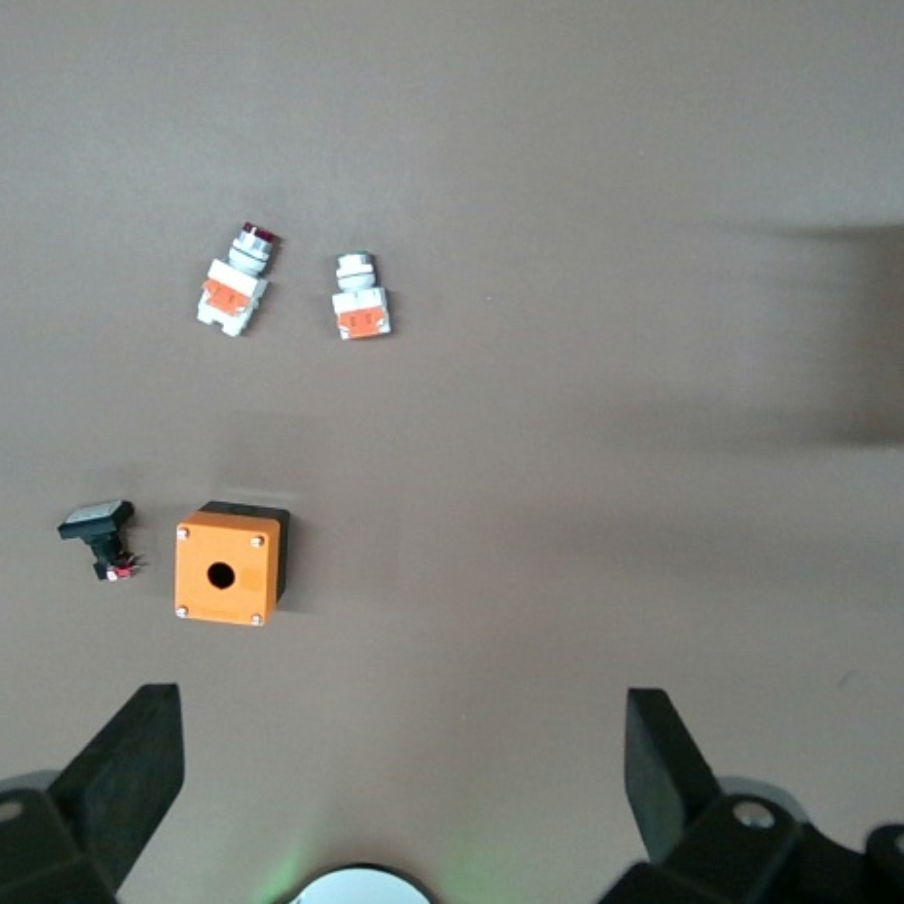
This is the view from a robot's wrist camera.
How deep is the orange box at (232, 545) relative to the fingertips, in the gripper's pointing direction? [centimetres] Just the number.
40.6
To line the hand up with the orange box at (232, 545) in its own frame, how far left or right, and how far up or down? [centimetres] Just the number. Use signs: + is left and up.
(15.7, -4.9)
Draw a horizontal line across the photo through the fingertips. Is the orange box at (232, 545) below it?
no
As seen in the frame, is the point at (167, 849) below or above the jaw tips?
below
